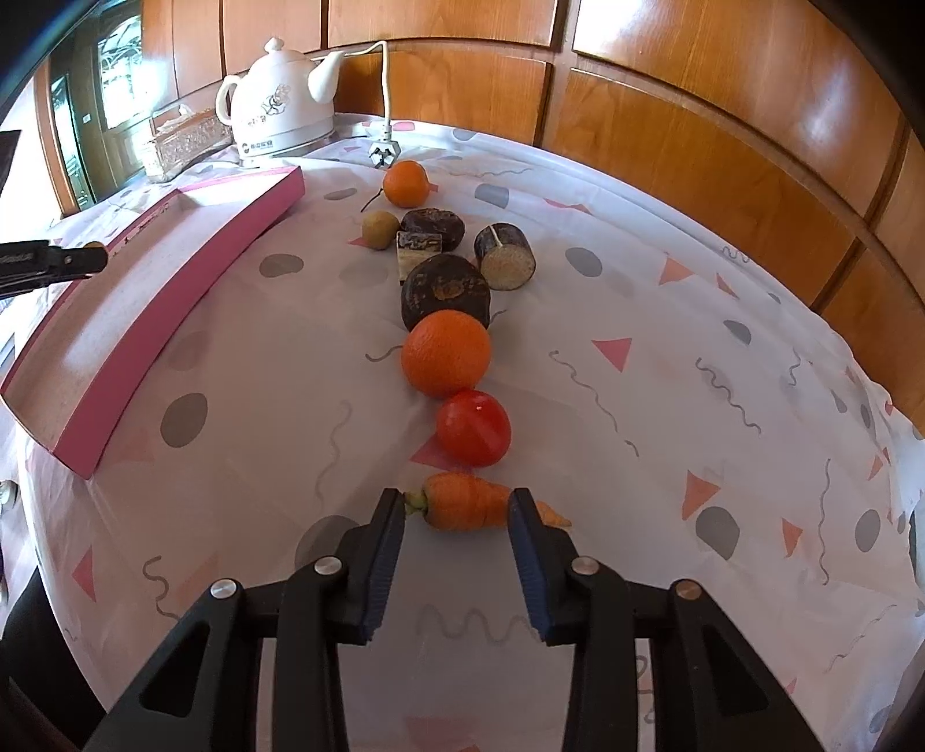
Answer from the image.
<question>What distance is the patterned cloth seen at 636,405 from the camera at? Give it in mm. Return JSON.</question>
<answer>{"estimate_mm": 173}</answer>
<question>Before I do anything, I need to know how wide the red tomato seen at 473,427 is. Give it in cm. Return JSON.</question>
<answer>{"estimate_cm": 3.2}</answer>
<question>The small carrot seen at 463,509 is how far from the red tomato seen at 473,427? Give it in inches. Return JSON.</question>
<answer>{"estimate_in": 1.2}</answer>
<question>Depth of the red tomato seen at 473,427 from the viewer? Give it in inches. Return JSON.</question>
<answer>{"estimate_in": 5.3}</answer>
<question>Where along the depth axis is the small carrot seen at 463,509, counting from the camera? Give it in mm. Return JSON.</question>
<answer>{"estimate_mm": 119}</answer>
